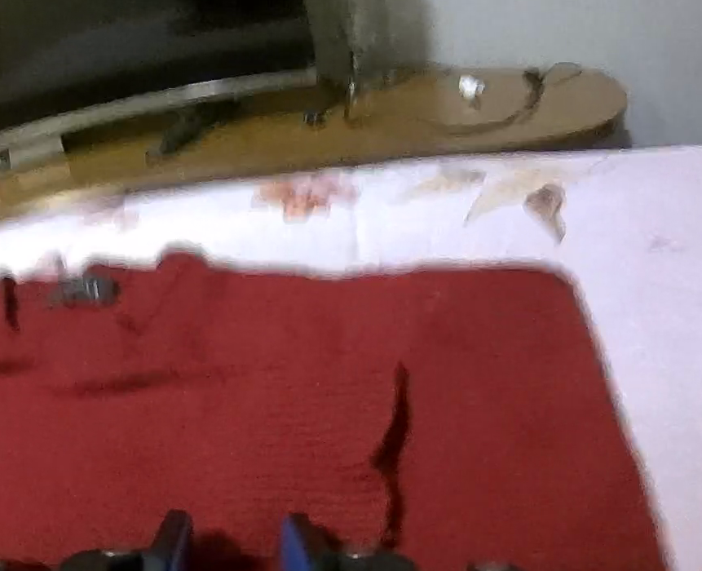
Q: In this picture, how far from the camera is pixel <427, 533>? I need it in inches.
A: 6.1 in
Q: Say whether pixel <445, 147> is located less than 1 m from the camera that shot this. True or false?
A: True
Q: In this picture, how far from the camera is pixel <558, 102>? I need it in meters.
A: 0.856 m
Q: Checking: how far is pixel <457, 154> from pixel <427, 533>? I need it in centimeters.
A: 59.5 cm
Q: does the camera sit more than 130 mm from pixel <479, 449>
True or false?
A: True
